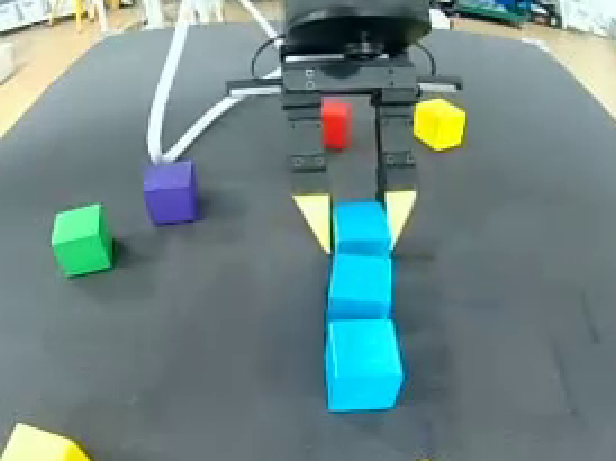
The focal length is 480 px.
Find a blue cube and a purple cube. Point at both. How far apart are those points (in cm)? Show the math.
Blue cube: pixel (365, 363), depth: about 19.5 cm
Purple cube: pixel (169, 183), depth: about 28.9 cm
Gap across the image: about 14.1 cm
Depth gap = 28.9 - 19.5 = 9.4 cm
Total distance = sqrt(gap across the image^2 + depth gap^2) = sqrt(14.1^2 + 9.4^2) = 16.9 cm
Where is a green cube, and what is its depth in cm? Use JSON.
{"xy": [79, 230], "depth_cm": 26.5}
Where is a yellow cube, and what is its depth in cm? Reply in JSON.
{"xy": [439, 122], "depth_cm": 33.6}
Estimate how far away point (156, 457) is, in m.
0.203
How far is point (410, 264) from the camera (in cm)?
27.1
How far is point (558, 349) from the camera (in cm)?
22.3
